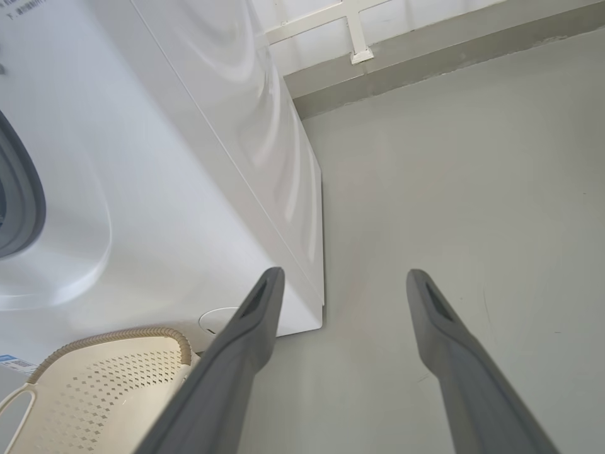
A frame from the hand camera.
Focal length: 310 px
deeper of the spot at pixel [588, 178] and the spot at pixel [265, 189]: the spot at pixel [588, 178]
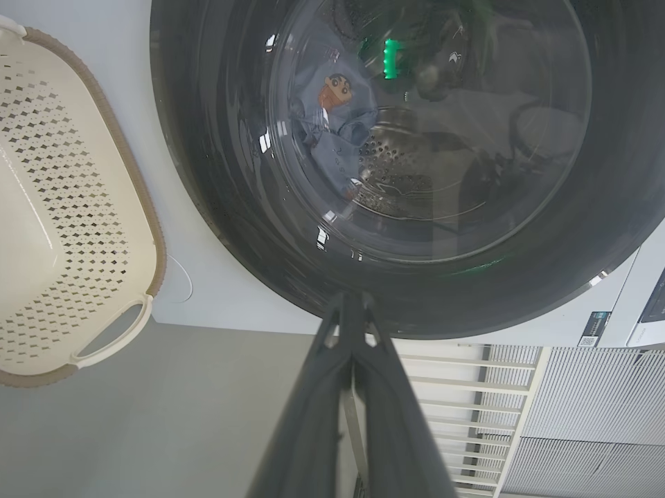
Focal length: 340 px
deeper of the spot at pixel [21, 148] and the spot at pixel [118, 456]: the spot at pixel [118, 456]
